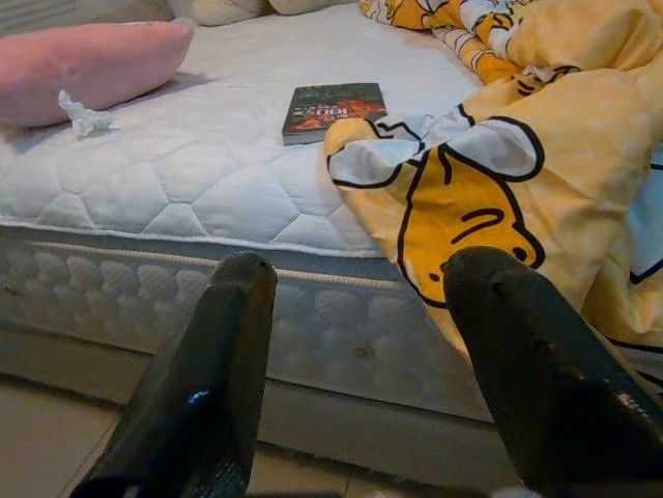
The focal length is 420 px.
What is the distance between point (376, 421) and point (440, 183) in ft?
1.294

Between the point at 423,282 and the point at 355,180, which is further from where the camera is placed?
the point at 355,180

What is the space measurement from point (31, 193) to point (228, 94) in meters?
0.357

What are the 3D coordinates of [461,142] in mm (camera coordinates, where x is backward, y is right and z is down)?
(-377, 116, -90)

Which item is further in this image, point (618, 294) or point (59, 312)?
point (59, 312)

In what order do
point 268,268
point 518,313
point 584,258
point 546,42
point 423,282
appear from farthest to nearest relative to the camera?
point 546,42
point 423,282
point 584,258
point 268,268
point 518,313

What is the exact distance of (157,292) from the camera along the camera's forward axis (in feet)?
1.937

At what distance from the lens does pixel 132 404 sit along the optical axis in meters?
0.061

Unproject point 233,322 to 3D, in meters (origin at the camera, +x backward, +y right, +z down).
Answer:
(-0.069, -0.016, 0.013)

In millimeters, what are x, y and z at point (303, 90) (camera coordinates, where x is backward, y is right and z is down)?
(-694, -48, -252)

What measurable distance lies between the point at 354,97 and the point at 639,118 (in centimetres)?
39.9

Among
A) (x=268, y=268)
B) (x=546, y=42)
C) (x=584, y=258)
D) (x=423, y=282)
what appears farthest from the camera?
(x=546, y=42)

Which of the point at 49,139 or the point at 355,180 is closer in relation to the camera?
the point at 355,180

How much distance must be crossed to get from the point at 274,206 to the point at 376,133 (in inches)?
5.79

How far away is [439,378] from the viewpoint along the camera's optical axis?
1.706 ft

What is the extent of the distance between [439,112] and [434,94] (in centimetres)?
7.4

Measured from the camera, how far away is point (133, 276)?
0.585m

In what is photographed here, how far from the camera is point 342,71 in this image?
792mm

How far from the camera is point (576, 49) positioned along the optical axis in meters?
0.408

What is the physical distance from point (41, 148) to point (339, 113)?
497 millimetres

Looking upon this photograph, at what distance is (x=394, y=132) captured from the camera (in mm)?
485

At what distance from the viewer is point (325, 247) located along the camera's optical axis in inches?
18.56

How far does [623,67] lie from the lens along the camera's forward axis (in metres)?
0.392
